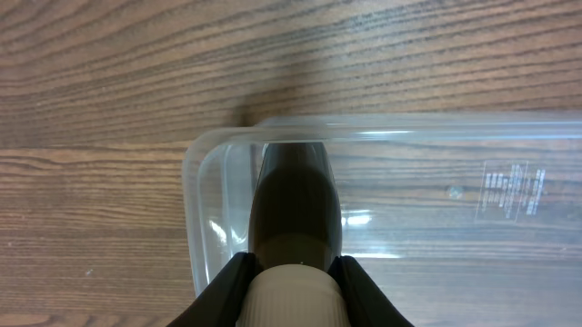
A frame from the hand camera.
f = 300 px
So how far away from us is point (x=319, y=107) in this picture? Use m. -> Looks like 0.206 m.
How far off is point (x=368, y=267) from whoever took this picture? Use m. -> Somewhere near 0.242 m.
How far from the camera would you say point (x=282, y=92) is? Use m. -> Estimated at 0.205 m.
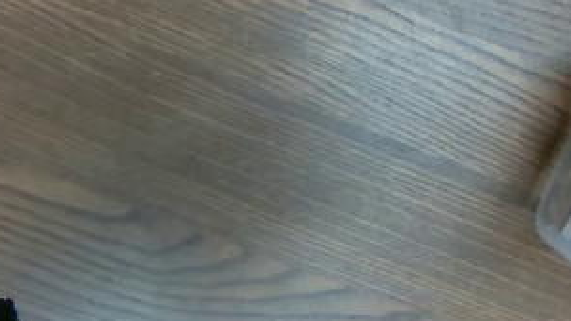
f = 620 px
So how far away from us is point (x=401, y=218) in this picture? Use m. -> Looks like 0.369 m.
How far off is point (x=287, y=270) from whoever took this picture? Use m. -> Somewhere near 0.373 m.
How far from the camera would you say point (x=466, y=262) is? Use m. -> Estimated at 0.374 m.
